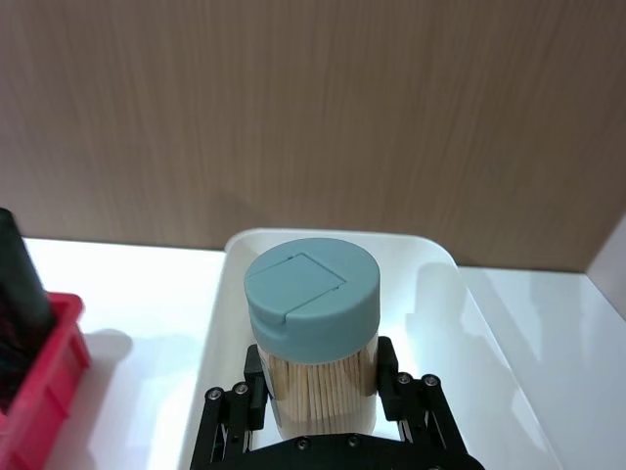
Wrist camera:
the camera and the surface at (369, 450) more than 4cm apart? Yes.
Range to the jar @ (310, 333) (cm)? Just the number. 11.2
distance camera the surface at (569, 440)
(in cm) Just the number. 34.0
What distance separates the surface at (579, 353) from the camera (cm)? Just the number. 41.4
